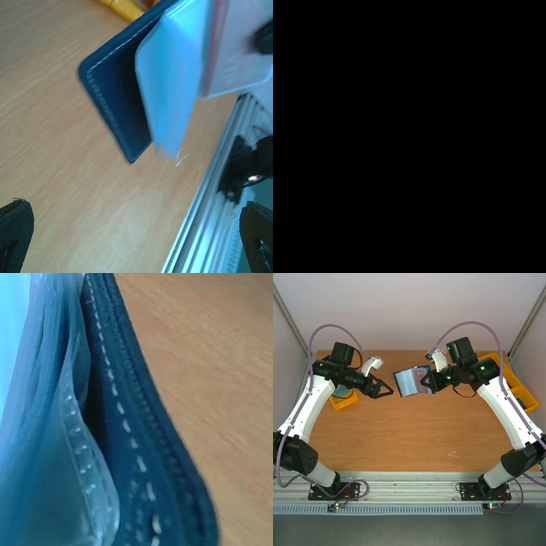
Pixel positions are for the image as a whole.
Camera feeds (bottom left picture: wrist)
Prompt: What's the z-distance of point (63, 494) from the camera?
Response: About 3.0 in

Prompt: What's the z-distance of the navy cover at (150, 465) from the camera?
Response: About 2.6 in

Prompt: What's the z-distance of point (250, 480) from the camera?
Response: About 15.5 in

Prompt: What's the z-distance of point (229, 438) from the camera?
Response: About 15.9 in

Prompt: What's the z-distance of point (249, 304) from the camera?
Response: About 16.8 in

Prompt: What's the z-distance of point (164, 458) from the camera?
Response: About 2.5 in

